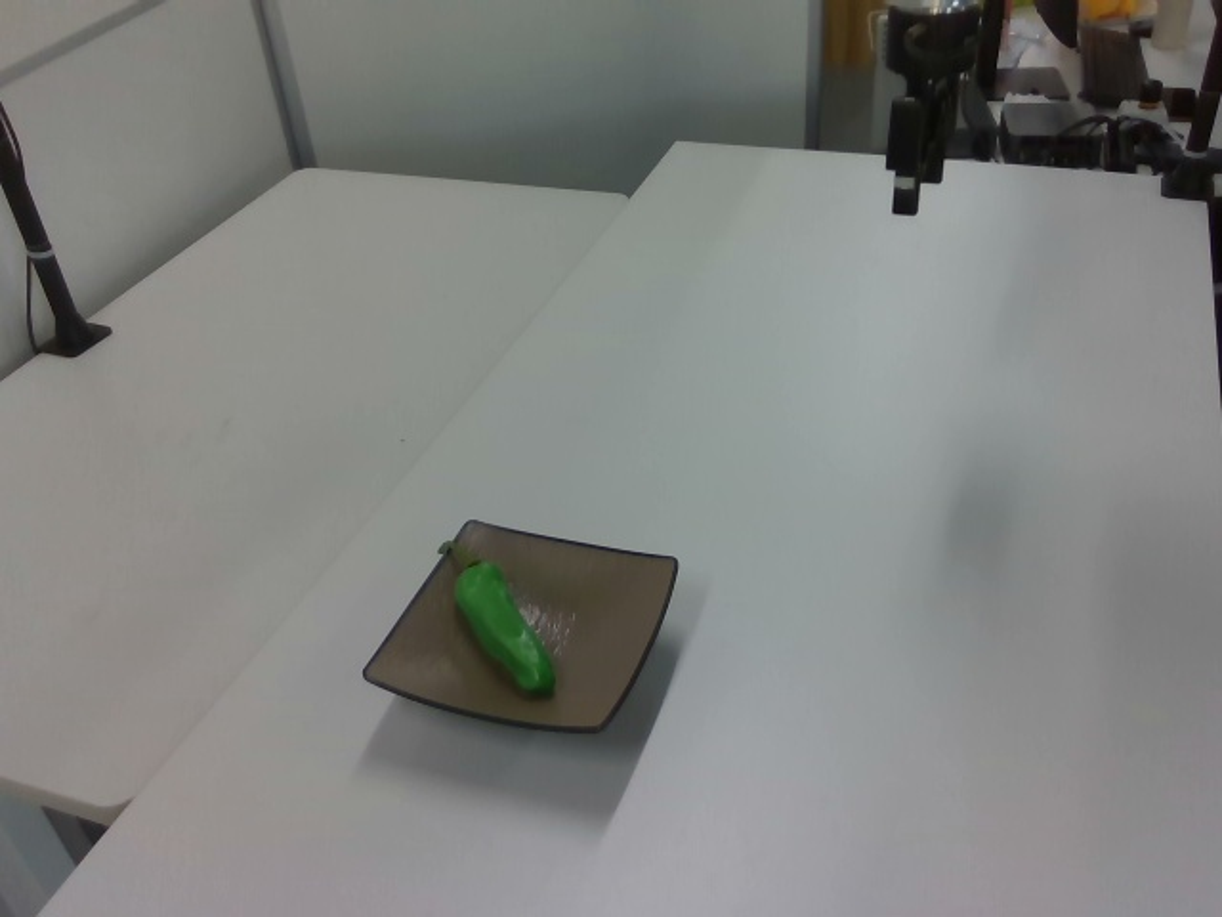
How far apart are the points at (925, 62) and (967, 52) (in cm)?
3.6
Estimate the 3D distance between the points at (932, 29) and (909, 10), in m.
0.027
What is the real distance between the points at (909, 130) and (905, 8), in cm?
10.1
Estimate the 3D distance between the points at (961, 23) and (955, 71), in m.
0.038
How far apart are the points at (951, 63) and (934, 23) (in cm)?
3.7
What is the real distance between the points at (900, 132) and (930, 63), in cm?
6.1
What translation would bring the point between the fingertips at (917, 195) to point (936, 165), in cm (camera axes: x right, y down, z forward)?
2.4, -3.4, 2.3
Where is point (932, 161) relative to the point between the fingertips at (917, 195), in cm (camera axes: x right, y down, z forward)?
2.0, -3.7, 2.2
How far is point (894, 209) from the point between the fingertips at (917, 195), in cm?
5.0
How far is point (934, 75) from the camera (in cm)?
97.3
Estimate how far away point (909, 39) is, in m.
0.968
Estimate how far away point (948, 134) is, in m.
1.070
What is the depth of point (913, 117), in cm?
96.5
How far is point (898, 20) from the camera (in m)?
0.970
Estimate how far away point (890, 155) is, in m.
0.985
